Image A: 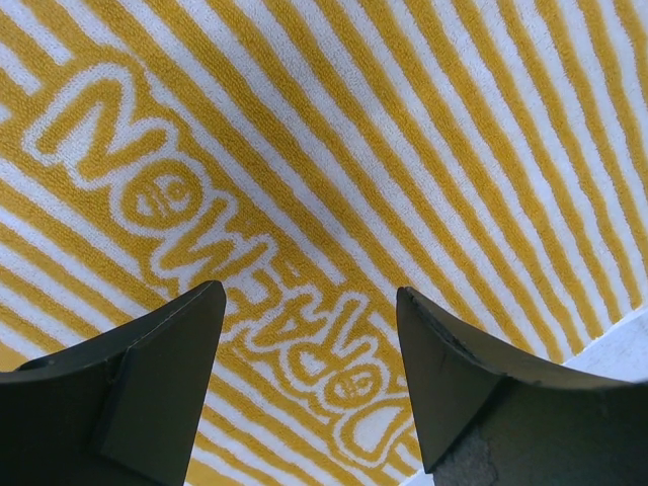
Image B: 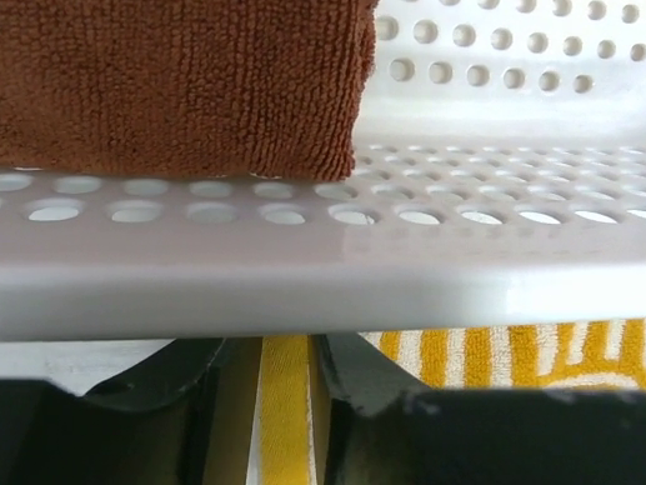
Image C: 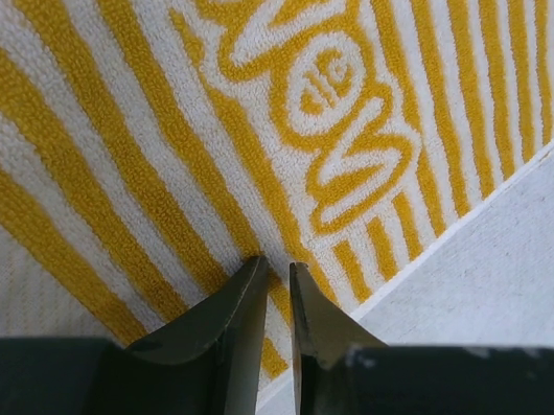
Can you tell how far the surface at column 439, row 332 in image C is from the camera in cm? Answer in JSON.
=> {"estimate_cm": 23.4}
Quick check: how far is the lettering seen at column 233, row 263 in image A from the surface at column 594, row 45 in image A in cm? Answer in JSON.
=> {"estimate_cm": 19.9}
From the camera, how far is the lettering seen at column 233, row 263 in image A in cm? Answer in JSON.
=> {"estimate_cm": 18.8}
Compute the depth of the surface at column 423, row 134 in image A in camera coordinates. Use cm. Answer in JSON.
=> {"estimate_cm": 18.4}
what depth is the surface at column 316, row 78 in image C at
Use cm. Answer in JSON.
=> {"estimate_cm": 13.3}
